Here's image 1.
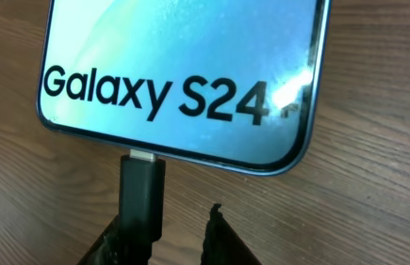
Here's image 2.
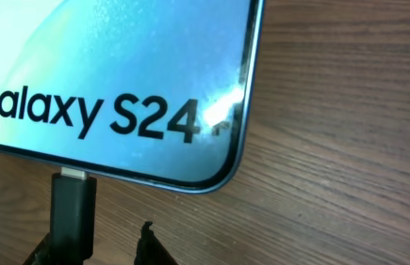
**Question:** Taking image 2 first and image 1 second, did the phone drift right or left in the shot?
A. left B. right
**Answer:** B

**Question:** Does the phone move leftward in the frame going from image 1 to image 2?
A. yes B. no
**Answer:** A

